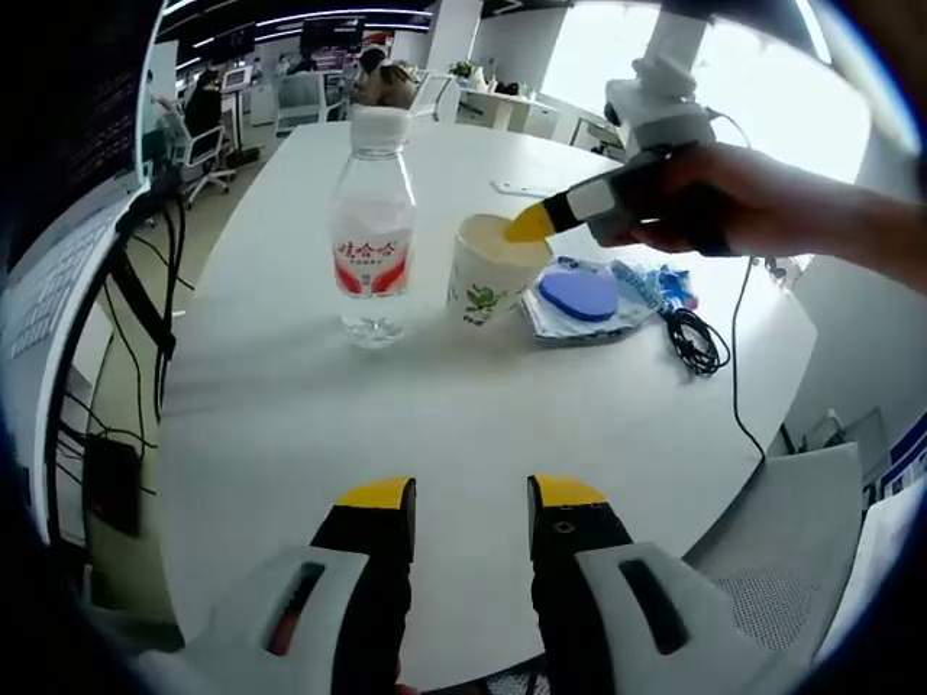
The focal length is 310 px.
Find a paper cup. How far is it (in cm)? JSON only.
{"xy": [494, 268], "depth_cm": 21.5}
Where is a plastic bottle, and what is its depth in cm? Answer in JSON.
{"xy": [371, 223], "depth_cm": 15.1}
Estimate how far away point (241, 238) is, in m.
0.289
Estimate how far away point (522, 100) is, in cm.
246.6
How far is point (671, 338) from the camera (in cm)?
33.1
